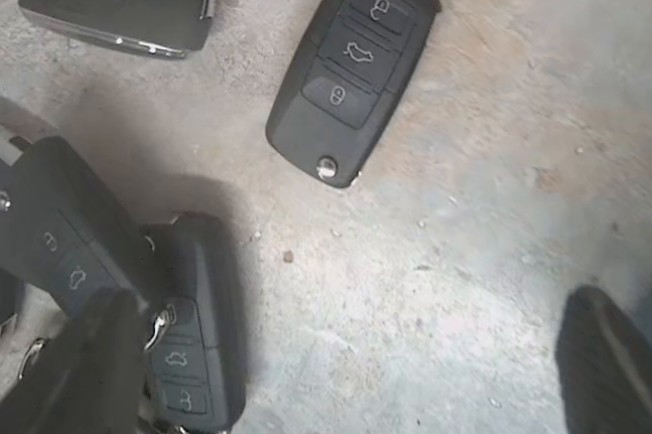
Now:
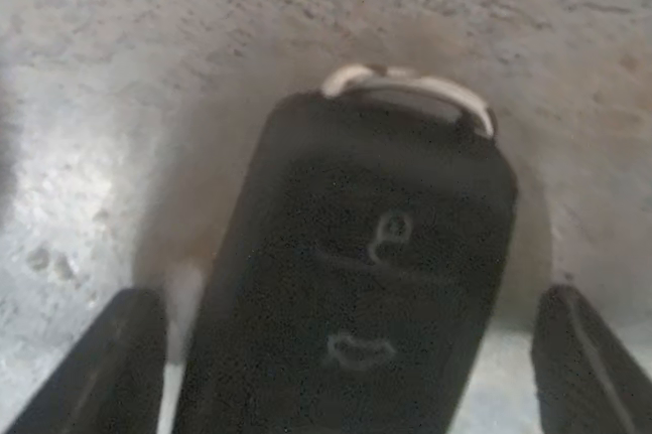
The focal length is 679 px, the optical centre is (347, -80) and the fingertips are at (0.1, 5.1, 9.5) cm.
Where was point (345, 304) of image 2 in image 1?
[355, 31]
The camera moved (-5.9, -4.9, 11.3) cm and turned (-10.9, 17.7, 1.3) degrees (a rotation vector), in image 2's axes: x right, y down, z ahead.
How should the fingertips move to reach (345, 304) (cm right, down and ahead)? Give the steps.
Match in image 1: (355, 31)
Lens distortion: small
Corrected for the turn = (355, 31) rotated by (10.9, -17.7, -1.3) degrees = (141, -96)
Parallax in y = -96 - 304 = -400 px
Pixels from centre = -96 - (-80) = -16 px
Depth = (focal length · move down - pixels from centre · move ahead) / parallax = (679 · (-4.9) - (-16) · 11.3) / (-400) = (-3327.1 - (-180.8)) / (-400) = -3146.3 / (-400) = 7.9 cm
Right of the camera ≈ 0.0 cm
Down from the camera ≈ 4.2 cm
From the fingertips = (right, down, depth) - fingertips = (0.0, 4.2, 7.9) - (0.1, 5.1, 9.5) = (-0.1, -0.9, -1.6) cm
Between the fingers? maybe
